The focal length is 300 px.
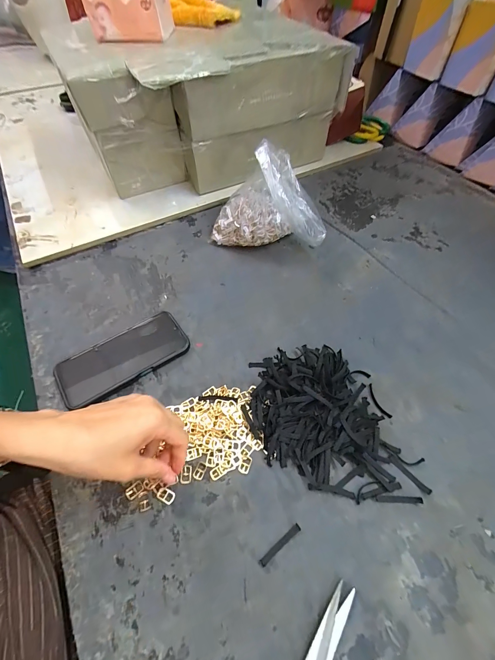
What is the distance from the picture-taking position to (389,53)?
0.672 meters

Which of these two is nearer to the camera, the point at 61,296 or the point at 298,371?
the point at 298,371

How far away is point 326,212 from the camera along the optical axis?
58.2 cm

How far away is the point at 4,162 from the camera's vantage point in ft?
2.301

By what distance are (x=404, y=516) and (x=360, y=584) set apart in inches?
3.09

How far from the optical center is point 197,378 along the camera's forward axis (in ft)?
1.280

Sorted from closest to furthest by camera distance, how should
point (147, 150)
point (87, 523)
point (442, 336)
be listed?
point (87, 523)
point (442, 336)
point (147, 150)

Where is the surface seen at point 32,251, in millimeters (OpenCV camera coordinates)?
(-370, -136, 513)

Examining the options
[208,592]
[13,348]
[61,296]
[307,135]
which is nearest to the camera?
[208,592]

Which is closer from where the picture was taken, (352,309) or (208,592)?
(208,592)

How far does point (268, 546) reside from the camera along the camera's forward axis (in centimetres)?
29.0

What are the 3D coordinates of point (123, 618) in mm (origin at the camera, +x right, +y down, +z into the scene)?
(-108, 252, 260)

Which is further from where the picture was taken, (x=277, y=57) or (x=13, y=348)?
(x=13, y=348)

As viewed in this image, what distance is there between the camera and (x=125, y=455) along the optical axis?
0.825ft

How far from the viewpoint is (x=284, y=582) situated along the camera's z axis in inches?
10.85

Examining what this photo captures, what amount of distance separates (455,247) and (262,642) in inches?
23.88

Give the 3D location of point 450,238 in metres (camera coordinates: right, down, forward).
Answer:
(0.367, -0.166, 0.539)

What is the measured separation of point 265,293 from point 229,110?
0.313m

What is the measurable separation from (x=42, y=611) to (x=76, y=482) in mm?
109

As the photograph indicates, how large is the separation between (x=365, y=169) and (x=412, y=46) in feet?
0.787

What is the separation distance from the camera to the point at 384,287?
0.481m

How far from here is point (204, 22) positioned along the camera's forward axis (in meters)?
0.541

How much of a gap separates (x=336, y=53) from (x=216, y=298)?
0.474 metres
